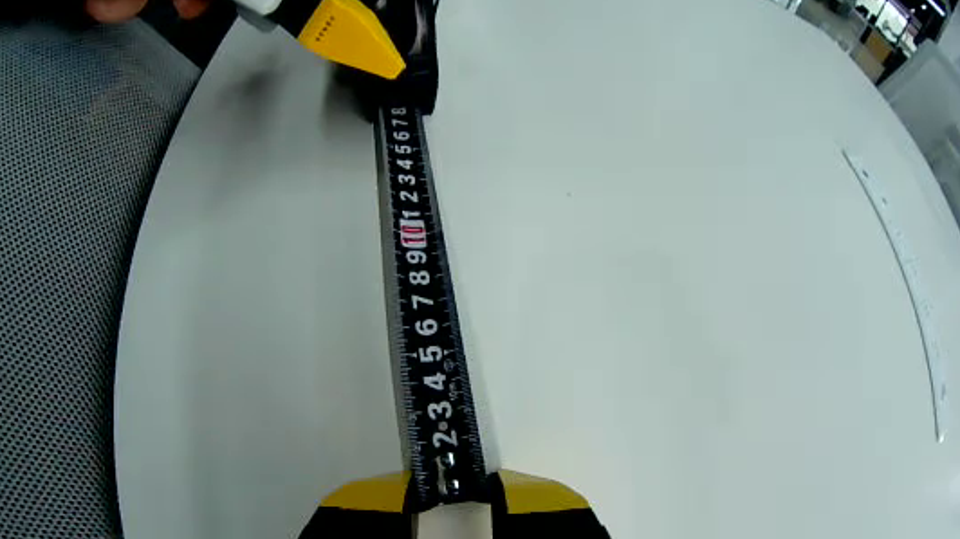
(1) The tape measure: how wide? Use a full sentence.
Solution: Edge to edge, the tape measure spans 2.2cm.
